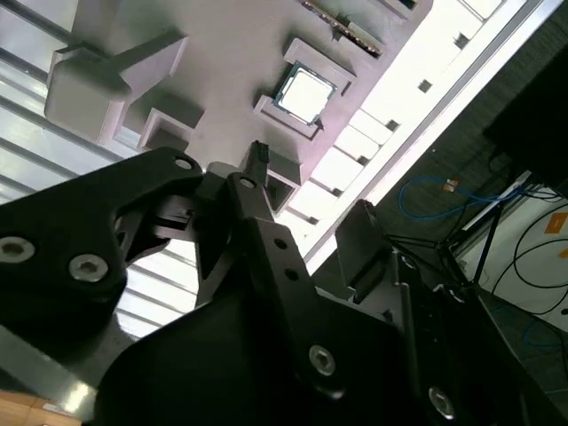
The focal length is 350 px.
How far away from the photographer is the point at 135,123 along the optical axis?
0.301 metres

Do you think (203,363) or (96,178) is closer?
(203,363)

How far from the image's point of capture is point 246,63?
27.1 centimetres

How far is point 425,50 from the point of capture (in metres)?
0.271

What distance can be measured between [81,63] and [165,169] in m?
0.085

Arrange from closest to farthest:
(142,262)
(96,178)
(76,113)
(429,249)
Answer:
(96,178) → (76,113) → (142,262) → (429,249)

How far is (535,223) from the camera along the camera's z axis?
123.8cm

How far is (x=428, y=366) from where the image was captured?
7.4 cm

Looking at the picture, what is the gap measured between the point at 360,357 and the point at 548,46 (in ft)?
4.436

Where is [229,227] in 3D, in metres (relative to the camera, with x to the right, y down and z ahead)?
(-0.016, 0.005, 0.103)

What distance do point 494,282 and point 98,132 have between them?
1.596 metres

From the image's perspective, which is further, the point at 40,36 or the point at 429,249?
the point at 429,249

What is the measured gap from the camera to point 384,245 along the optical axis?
0.130m

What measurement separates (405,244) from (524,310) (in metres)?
0.629

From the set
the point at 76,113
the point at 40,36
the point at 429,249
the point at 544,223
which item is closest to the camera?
the point at 76,113

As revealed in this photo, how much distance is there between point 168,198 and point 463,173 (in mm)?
1387

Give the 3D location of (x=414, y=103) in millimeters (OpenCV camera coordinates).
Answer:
(110, -91, 295)

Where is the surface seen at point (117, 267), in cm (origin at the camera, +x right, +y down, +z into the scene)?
(-3.2, 1.1, 6.7)

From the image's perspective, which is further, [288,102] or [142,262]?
[142,262]

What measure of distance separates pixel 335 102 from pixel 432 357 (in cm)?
24.0

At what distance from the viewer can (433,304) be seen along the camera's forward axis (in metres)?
0.101

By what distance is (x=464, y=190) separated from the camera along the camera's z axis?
1.326 meters

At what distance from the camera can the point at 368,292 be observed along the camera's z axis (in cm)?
12.4
